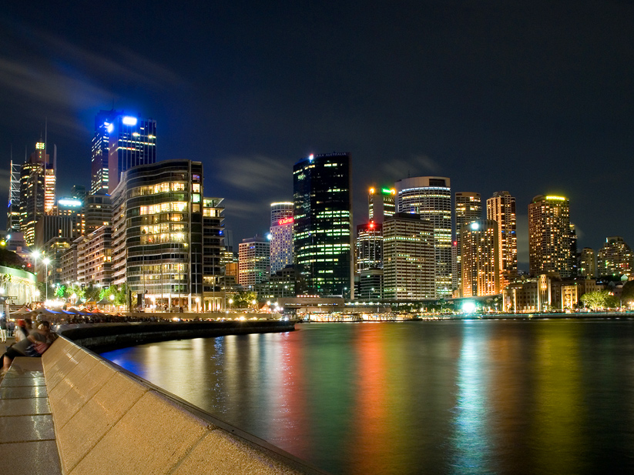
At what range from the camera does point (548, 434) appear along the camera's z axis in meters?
20.4

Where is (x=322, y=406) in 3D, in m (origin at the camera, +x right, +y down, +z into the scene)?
(0.22, 7.10, 25.83)

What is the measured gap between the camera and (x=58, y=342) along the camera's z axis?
794 inches

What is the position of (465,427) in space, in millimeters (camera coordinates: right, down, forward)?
(5169, 6621, 21449)

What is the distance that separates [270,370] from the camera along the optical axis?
4131cm

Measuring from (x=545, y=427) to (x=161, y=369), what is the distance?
86.7 feet

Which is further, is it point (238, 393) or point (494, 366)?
point (494, 366)

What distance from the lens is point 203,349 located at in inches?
2547

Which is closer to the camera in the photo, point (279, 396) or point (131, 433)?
point (131, 433)

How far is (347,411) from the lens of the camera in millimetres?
24732

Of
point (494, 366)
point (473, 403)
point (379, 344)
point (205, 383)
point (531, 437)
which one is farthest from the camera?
point (379, 344)

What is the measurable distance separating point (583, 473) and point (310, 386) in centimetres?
1873

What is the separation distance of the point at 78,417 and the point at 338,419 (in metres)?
15.8

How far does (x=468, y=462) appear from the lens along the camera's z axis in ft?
54.4

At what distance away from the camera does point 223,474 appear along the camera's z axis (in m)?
4.32

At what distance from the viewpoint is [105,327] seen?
59.8 meters

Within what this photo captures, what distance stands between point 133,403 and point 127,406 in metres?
0.12

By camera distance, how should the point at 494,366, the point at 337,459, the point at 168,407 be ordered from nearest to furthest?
the point at 168,407 → the point at 337,459 → the point at 494,366

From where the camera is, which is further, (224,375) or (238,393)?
(224,375)

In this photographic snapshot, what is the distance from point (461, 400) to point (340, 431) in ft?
31.7

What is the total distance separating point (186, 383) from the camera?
109 feet

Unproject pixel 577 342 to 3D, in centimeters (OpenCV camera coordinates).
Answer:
(3368, 1367, 7979)

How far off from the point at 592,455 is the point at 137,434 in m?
15.9
